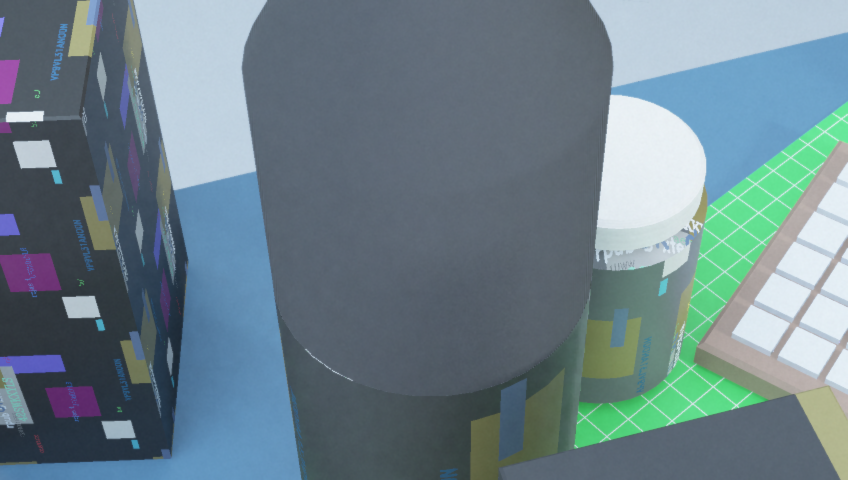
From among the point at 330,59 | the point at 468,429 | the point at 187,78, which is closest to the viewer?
the point at 330,59

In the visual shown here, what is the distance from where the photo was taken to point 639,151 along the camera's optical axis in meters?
0.518

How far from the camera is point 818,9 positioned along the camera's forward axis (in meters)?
1.867

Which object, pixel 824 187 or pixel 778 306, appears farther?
pixel 824 187

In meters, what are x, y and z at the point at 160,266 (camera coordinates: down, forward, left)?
(0.010, 0.555, 0.096)

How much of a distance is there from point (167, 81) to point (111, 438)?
4.241 ft

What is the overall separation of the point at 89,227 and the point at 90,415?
0.102 m

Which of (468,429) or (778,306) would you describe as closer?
(468,429)

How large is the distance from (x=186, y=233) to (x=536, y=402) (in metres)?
0.263

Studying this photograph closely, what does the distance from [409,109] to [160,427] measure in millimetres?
258

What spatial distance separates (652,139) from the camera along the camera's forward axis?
1.710 ft

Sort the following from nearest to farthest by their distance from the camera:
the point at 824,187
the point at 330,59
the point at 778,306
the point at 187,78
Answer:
the point at 330,59, the point at 778,306, the point at 824,187, the point at 187,78

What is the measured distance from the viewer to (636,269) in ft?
1.675

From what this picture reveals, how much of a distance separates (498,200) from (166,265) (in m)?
0.256

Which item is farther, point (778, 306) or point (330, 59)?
point (778, 306)

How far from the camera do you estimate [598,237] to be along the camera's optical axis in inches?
19.79

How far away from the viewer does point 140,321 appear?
0.510 m

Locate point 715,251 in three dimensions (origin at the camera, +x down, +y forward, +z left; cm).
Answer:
(0.5, 62.4, -11.9)

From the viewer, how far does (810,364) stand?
1.857ft

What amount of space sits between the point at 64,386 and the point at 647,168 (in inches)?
8.38

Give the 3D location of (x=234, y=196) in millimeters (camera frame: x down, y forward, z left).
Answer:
(-18, 650, 81)

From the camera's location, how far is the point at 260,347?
59.7 centimetres

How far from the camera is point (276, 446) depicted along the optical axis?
1.862ft
